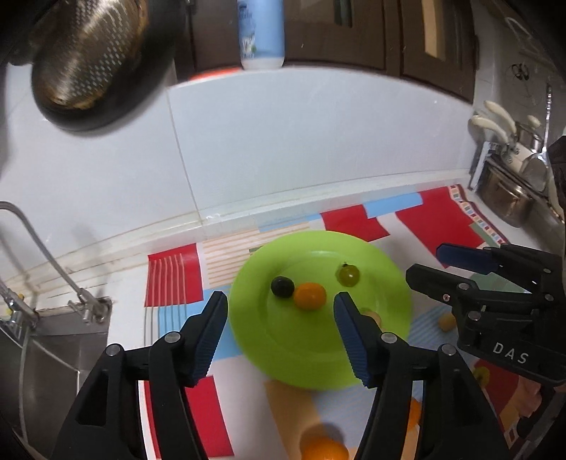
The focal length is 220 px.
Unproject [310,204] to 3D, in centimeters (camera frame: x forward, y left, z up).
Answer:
(34.5, -4.8, 5.7)

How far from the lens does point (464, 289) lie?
87mm

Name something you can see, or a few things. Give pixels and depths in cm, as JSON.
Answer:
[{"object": "green plate", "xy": [283, 360], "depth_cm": 19.2}]

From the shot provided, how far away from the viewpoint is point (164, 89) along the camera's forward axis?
182 mm

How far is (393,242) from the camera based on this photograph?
323 mm

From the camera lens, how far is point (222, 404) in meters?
0.17

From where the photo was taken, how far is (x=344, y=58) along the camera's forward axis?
259 millimetres

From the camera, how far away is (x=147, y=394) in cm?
15.5

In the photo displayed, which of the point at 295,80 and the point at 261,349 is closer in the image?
the point at 261,349

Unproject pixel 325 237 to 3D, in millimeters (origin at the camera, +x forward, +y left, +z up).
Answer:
(311, -65, 4)

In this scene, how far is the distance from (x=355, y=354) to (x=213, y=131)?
27.1 cm

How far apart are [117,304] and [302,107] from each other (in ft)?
1.30

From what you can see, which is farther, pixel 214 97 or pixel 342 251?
pixel 342 251

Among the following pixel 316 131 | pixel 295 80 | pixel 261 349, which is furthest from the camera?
pixel 316 131

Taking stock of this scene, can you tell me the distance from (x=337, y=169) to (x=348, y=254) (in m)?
0.14

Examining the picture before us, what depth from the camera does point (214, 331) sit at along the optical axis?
93 mm

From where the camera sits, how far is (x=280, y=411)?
0.16 meters

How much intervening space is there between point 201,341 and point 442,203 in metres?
0.52
